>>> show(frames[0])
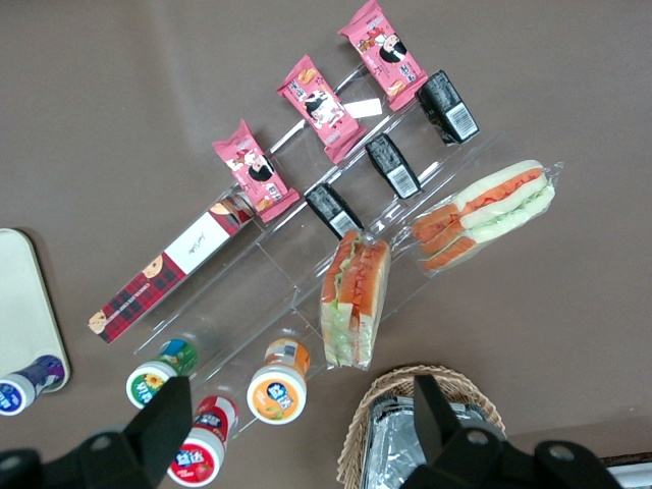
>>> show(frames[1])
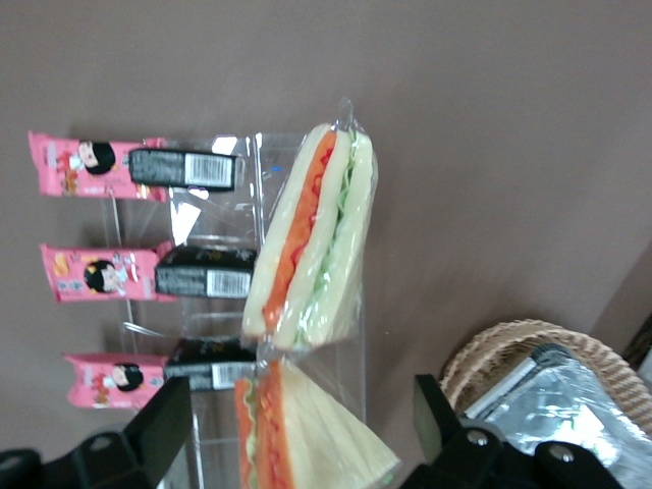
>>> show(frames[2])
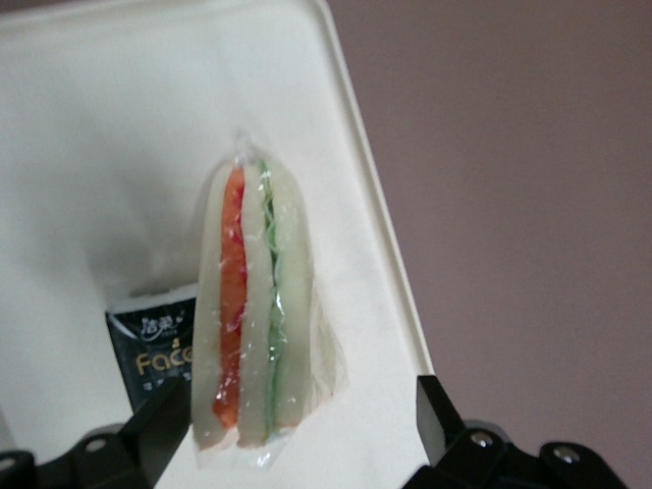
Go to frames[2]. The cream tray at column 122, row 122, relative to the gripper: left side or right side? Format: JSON {"value": "left"}
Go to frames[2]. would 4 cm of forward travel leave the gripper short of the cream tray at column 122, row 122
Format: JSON {"value": true}
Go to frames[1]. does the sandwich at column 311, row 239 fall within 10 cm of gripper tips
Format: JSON {"value": true}
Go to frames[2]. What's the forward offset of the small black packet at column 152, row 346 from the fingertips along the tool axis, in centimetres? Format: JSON {"value_cm": 5.2}
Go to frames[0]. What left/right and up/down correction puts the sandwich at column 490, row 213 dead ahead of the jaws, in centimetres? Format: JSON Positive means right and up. {"right_cm": 14.1, "up_cm": 5.7}
